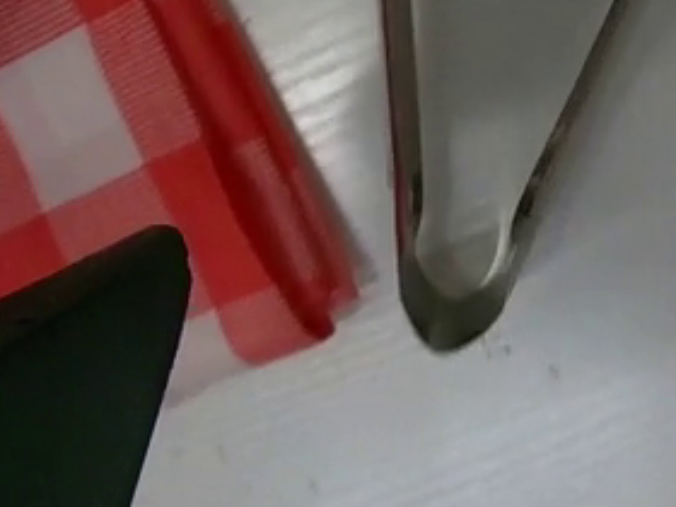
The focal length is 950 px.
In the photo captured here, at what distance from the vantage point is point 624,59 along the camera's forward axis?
17.9 cm

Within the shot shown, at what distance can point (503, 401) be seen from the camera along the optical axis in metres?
0.212

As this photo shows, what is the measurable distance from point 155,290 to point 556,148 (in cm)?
8.6

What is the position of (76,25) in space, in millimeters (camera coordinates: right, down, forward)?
(-53, -47, 200)

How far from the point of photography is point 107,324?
12.9 centimetres

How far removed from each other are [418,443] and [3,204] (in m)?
0.105

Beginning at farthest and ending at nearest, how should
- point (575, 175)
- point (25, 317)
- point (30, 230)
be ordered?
point (30, 230)
point (575, 175)
point (25, 317)

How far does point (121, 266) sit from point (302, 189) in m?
0.072

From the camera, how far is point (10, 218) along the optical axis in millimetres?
218

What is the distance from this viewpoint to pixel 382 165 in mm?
200

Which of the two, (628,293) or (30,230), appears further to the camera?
(30,230)

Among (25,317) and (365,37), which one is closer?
(25,317)

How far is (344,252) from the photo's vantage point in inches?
8.20

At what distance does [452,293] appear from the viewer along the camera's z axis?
20.6cm

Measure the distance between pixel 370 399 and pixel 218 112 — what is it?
0.239ft

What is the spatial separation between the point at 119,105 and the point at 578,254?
10.0cm

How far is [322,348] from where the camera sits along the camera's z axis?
0.718 feet

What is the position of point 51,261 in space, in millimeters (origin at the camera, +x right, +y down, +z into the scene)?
(-61, 1, 217)

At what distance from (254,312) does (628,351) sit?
0.259 feet

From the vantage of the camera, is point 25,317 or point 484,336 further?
point 484,336

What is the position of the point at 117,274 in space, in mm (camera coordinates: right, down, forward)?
(-29, 2, 132)

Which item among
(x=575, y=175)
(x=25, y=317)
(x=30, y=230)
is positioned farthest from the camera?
(x=30, y=230)

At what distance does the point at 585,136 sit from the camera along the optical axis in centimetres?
18.6
